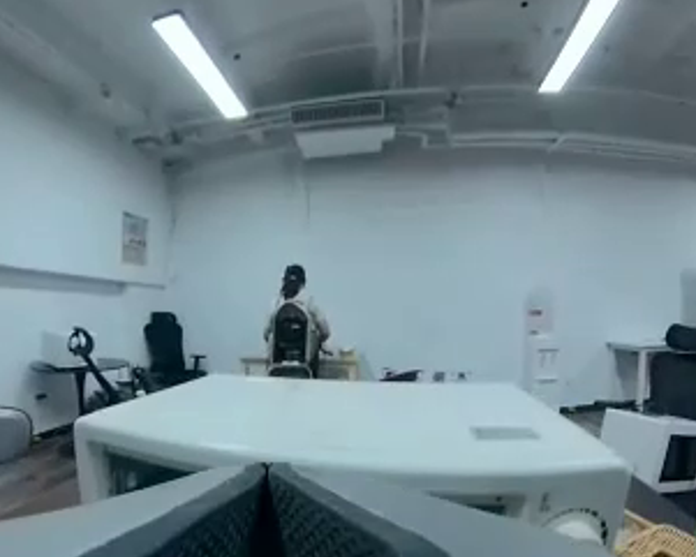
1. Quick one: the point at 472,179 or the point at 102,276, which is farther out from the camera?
the point at 472,179
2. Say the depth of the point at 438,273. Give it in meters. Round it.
3.6m
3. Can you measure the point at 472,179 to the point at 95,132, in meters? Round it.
3.8m
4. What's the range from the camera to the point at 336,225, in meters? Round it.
3.8m
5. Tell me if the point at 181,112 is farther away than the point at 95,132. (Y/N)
Y
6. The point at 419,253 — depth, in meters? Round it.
3.7m
